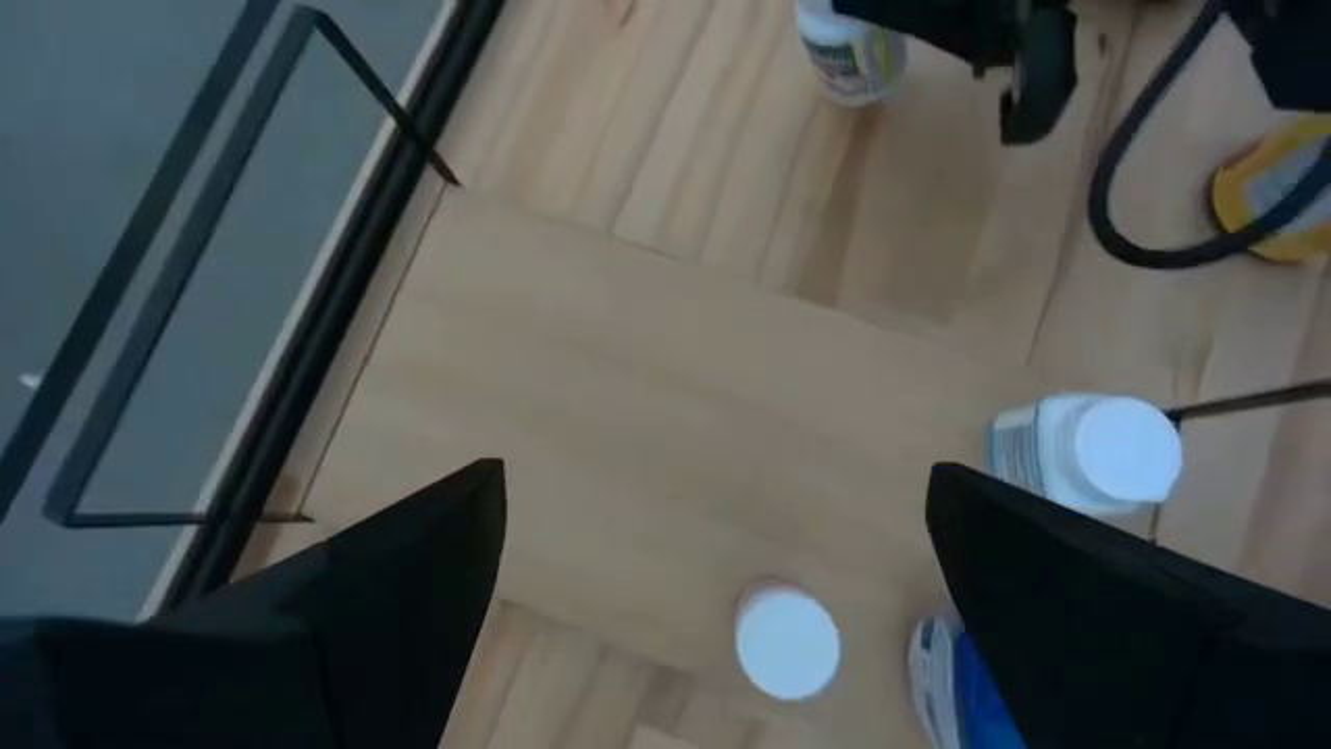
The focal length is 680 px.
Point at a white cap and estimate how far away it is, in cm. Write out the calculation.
Pixel: (787, 641)
Endpoints: (788, 587), (788, 700)
Span in pixels = 700 - 587 = 113 px
True span ≈ 4.0 cm
Distance = focal length * true span / span in pixels = 680 * 4.0 / 113 = 24.1 cm
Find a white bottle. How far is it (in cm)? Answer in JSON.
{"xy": [1084, 448], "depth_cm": 24.9}
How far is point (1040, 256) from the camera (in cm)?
39.3
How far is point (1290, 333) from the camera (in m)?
0.38
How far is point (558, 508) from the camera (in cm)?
34.2
